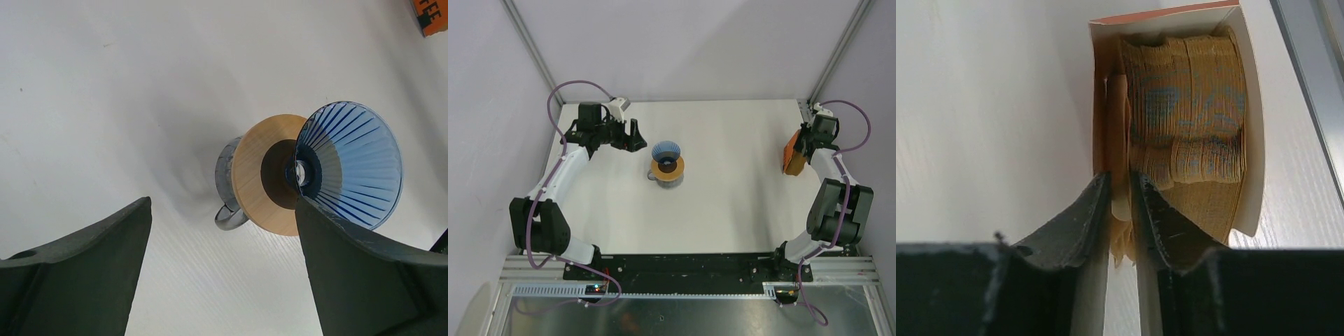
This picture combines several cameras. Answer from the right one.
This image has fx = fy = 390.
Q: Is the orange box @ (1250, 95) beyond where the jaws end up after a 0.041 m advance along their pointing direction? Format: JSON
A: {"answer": false}
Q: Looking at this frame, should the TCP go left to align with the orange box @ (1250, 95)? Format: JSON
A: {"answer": false}
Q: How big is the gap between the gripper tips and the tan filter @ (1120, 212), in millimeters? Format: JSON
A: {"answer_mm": 13}
